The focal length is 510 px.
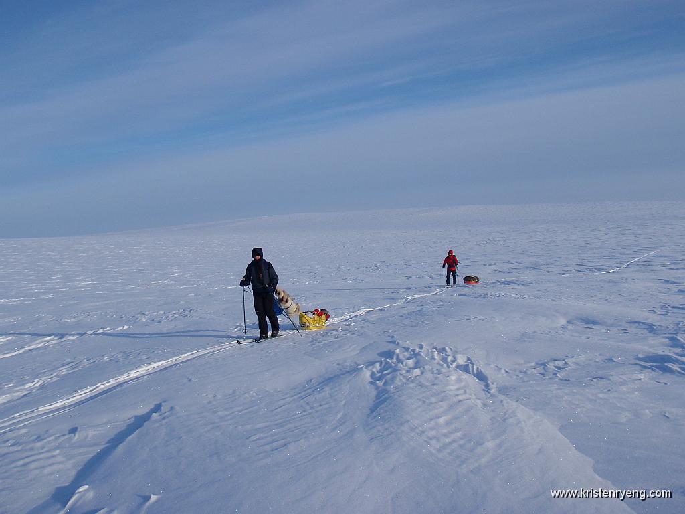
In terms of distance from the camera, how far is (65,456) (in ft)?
15.4

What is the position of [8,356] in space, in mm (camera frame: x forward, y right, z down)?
(9484, -6214, 1847)

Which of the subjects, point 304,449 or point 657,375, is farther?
point 657,375

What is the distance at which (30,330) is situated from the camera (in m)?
11.7

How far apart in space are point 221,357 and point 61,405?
2188 mm

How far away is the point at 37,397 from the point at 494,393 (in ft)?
19.4

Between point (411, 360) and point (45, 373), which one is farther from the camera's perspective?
point (45, 373)

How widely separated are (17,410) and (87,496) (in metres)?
3.24

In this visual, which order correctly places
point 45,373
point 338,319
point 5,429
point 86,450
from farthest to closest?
1. point 338,319
2. point 45,373
3. point 5,429
4. point 86,450

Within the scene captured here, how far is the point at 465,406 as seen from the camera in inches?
191

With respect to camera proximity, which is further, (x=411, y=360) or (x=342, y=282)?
(x=342, y=282)

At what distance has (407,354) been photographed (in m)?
6.63

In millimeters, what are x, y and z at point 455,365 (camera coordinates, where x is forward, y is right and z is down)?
(6223, 1375, 1326)

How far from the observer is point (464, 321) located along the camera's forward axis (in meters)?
8.64

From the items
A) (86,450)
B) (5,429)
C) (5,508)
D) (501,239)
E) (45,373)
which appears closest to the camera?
(5,508)

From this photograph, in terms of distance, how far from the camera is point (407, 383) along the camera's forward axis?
18.1ft

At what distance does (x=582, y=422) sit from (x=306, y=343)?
14.9 feet

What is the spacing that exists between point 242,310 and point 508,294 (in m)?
6.23

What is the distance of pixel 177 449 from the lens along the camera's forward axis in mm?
4527

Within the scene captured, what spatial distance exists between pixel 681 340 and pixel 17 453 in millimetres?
7971

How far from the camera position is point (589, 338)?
7262 millimetres

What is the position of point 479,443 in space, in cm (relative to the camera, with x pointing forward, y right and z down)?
(419, 112, 153)

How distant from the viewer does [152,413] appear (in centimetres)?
545
